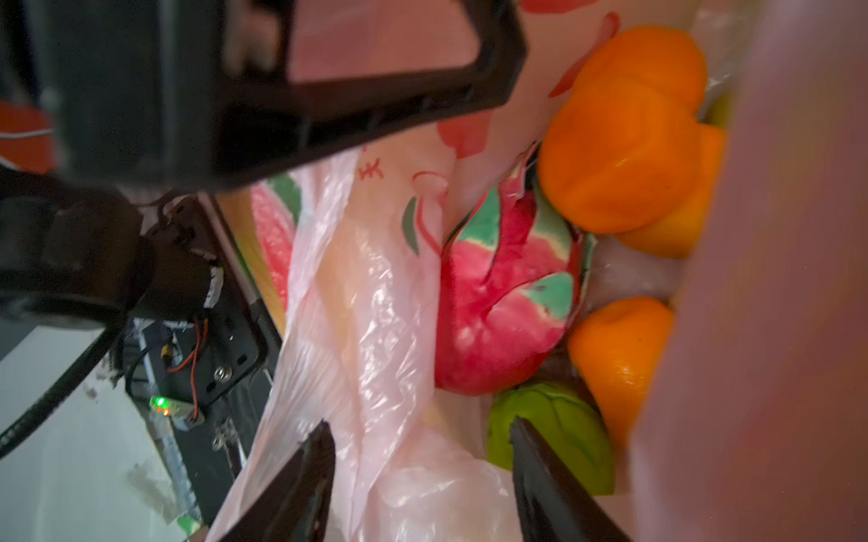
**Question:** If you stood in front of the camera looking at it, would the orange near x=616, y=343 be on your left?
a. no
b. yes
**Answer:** b. yes

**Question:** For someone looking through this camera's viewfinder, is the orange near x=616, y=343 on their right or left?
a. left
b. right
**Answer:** b. right

